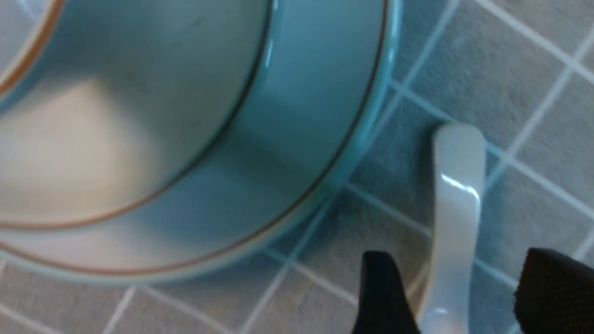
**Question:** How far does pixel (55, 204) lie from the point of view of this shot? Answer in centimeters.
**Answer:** I'd say 14.7 cm.

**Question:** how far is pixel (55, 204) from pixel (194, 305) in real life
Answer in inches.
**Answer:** It's about 2.6 in.

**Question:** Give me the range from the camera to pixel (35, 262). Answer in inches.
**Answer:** The camera is 5.8 in from pixel (35, 262).

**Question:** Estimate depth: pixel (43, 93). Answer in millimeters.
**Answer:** About 142 mm from the camera.

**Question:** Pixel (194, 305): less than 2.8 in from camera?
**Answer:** No.

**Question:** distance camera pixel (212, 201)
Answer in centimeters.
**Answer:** That's 14.9 cm.

